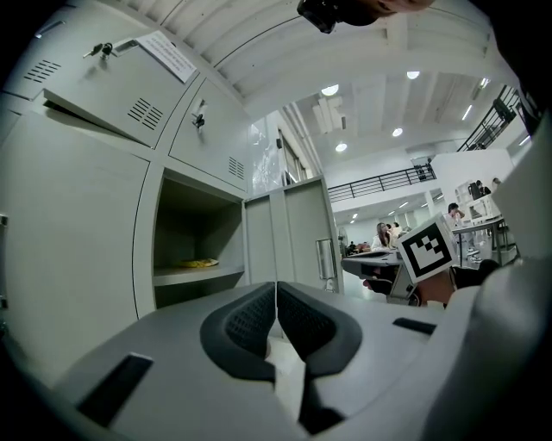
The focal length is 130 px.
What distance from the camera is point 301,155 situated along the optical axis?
17.695 ft

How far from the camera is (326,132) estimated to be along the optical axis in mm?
4577

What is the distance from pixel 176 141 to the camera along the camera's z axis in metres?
0.23

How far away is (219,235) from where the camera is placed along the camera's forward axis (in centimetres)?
50.4

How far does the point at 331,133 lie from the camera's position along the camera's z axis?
4.59m

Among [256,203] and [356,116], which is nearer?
[256,203]

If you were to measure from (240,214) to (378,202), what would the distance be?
22.916 feet

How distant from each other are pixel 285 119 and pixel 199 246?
444.7 cm

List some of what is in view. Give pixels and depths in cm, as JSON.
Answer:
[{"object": "open door", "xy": [293, 232], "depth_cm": 34.3}]

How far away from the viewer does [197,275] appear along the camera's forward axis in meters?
0.26

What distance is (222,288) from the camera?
17.99 inches

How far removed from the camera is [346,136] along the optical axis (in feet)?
15.24

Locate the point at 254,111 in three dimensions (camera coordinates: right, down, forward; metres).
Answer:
(-0.232, -1.231, 1.247)

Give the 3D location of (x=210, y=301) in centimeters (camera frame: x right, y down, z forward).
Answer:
(-4.0, 5.3, 6.9)

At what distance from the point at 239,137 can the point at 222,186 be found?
25.3 centimetres

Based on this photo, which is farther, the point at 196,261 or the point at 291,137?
the point at 291,137

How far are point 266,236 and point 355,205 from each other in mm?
6691

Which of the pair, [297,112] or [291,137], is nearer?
[297,112]
